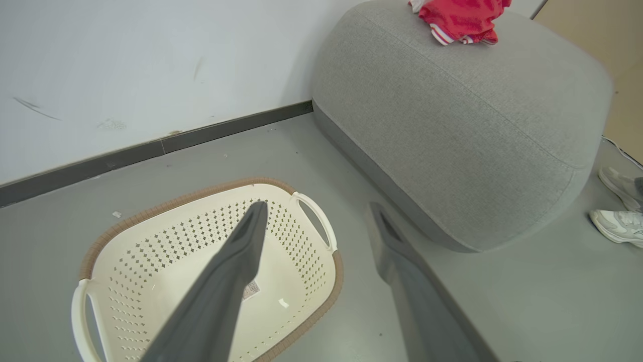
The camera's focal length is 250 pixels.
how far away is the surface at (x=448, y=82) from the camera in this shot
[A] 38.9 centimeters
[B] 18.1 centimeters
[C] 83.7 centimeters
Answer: [A] 38.9 centimeters
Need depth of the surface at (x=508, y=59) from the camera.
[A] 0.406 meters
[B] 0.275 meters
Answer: [A] 0.406 meters
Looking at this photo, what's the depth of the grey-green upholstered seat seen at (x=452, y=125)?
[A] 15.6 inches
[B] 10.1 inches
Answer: [A] 15.6 inches
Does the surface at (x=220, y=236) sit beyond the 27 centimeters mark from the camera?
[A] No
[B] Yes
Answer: [B] Yes
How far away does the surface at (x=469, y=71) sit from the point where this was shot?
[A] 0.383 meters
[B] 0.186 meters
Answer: [A] 0.383 meters
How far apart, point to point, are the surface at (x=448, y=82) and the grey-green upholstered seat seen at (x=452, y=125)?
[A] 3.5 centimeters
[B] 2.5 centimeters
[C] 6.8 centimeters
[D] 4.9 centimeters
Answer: [C] 6.8 centimeters
